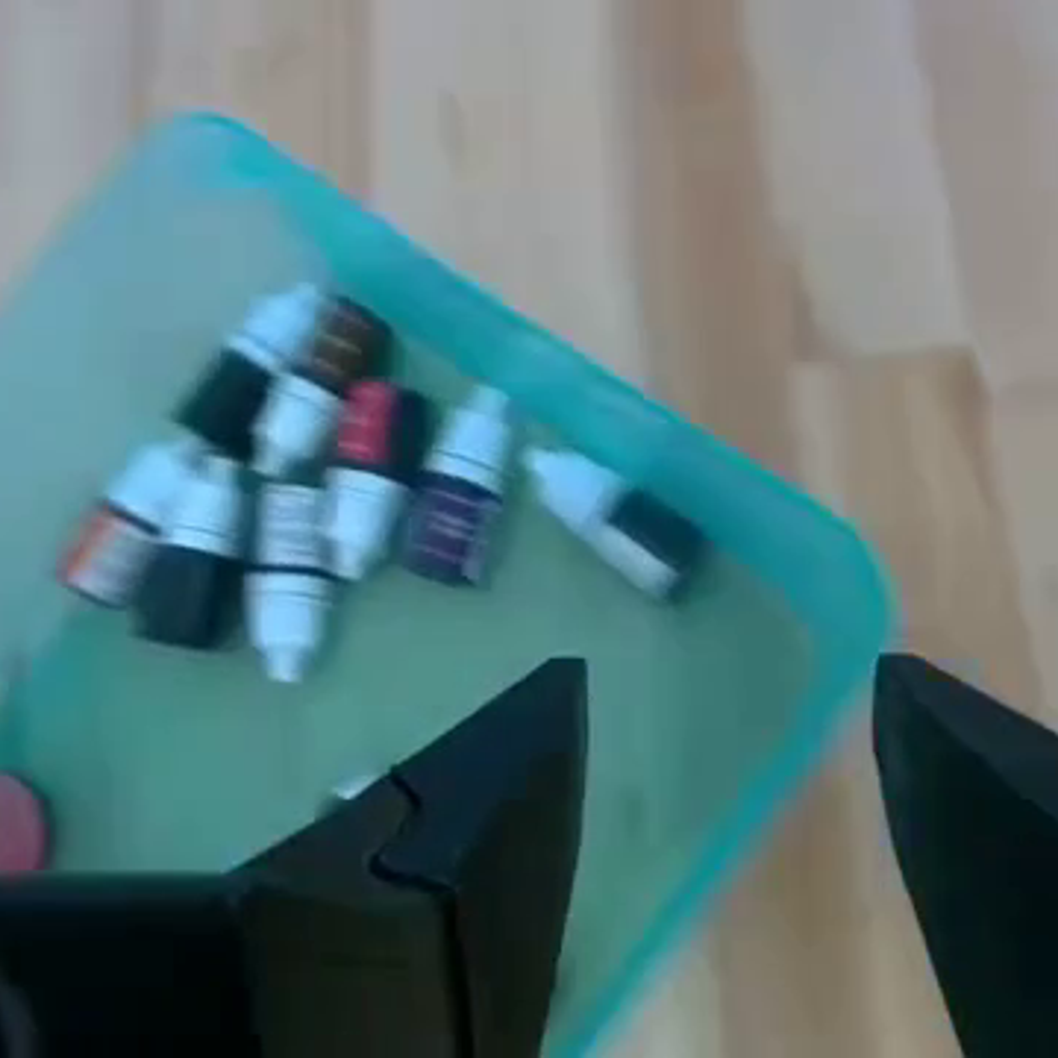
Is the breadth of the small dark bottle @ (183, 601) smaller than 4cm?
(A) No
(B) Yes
B
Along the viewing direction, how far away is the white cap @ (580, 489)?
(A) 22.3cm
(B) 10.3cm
A
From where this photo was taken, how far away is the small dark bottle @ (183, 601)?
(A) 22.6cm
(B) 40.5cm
A
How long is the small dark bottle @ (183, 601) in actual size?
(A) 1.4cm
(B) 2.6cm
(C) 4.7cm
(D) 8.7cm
C
